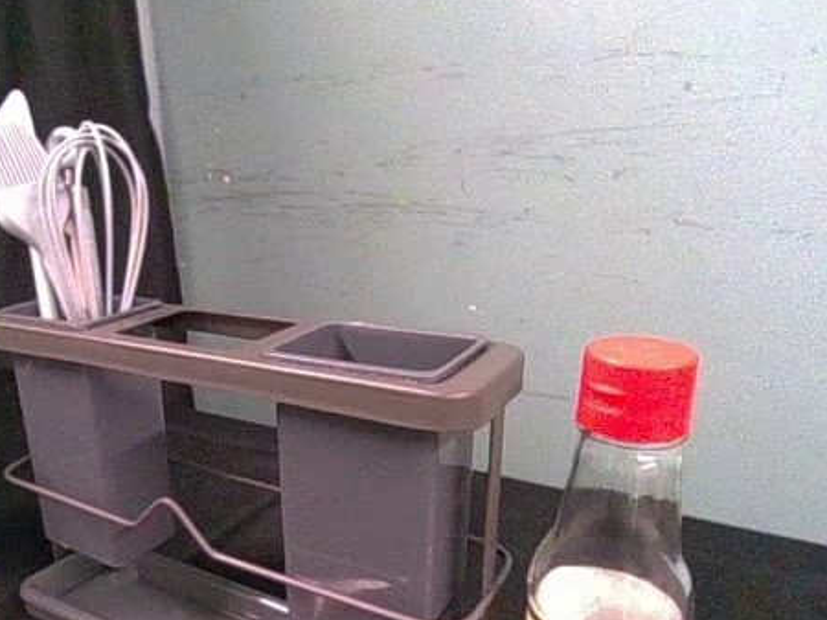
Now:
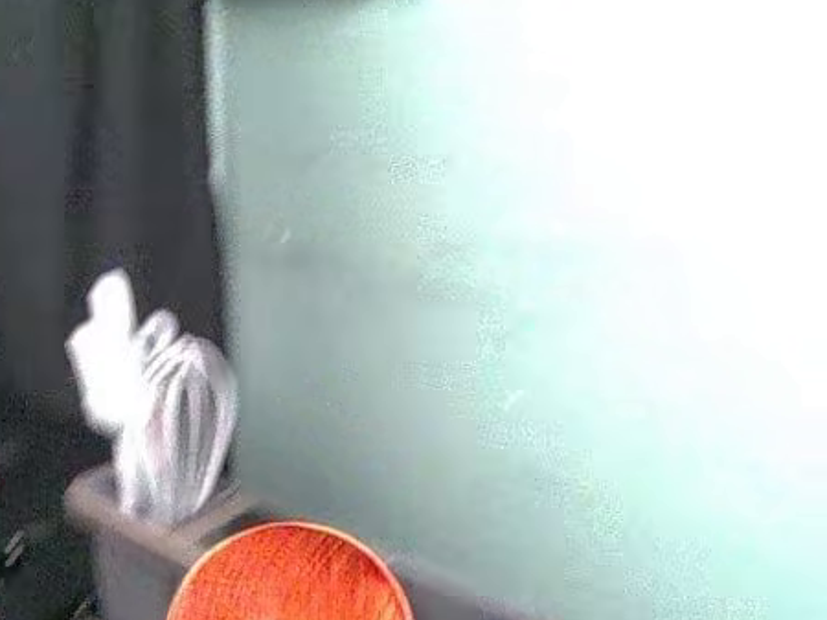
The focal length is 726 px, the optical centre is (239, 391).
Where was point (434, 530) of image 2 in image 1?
hidden
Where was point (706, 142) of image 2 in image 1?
[632, 5]
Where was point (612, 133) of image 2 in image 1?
[539, 11]
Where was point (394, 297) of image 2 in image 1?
[340, 219]
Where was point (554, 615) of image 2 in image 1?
hidden
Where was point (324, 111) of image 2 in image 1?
[253, 37]
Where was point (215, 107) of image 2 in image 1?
[144, 50]
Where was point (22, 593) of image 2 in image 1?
out of view
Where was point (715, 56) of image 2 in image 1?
out of view
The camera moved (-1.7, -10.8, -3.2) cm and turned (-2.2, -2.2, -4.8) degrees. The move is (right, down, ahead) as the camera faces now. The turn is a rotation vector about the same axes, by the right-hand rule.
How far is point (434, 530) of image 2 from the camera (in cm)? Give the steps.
In image 1: hidden, so can't triangulate
Estimated depth ≈ 92.8 cm
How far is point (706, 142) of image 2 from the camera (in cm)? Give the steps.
In image 1: (632, 5)
Lens distortion: small
Corrected for the turn = (632, 5) rotated by (2.2, 2.2, 4.8) degrees = (711, -4)
Disparity in y = -4 - 142 = -146 px
Pixels from centre = -4 - 391 = -395 px
Depth = (focal length · move down - pixels from centre · move ahead) / disparity = (726 · (-10.8) - (-395) · (-3.2)) / (-146) = (-7840.8 - 1264) / (-146) = -9104.8 / (-146) = 62.4 cm
